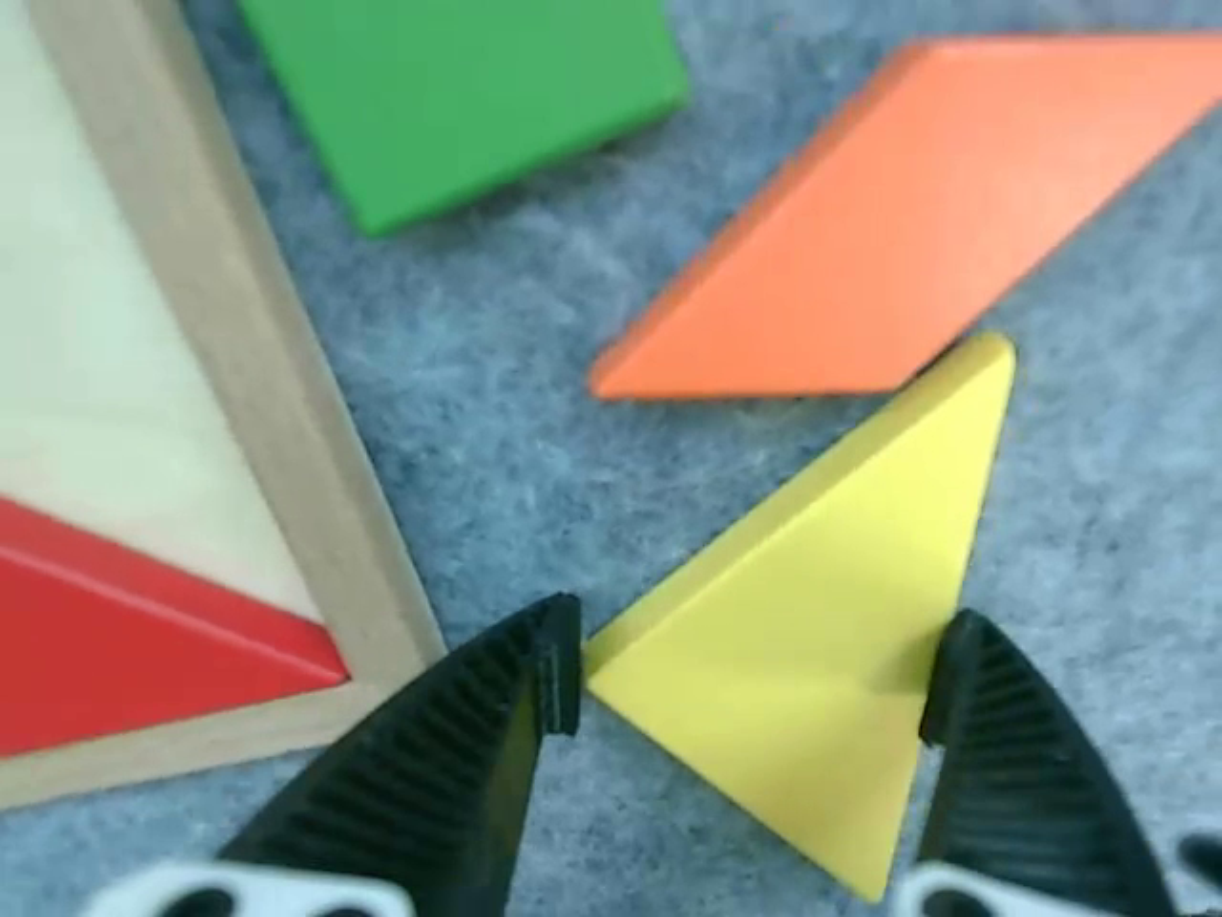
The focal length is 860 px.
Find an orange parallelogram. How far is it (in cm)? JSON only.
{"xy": [978, 151], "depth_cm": 8.3}
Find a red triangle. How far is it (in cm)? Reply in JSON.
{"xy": [121, 640], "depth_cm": 10.4}
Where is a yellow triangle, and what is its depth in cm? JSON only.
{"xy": [774, 663], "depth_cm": 11.5}
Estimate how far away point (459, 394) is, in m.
0.10
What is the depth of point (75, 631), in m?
0.10
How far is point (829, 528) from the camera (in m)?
0.10
